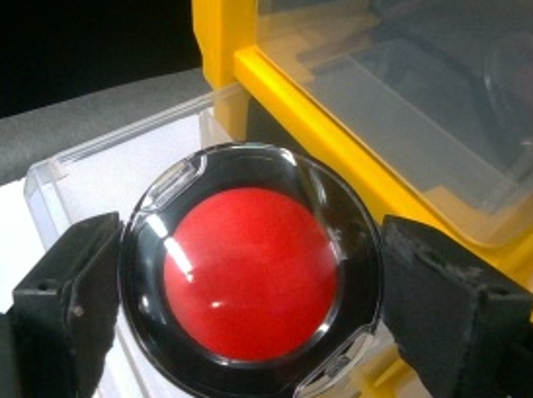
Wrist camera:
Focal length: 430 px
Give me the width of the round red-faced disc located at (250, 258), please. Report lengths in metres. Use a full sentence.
From the image, the width of the round red-faced disc located at (250, 258) is estimated at 0.034 m.
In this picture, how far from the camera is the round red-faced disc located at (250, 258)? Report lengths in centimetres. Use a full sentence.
From where the picture was taken, the round red-faced disc located at (250, 258) is about 8.4 cm away.
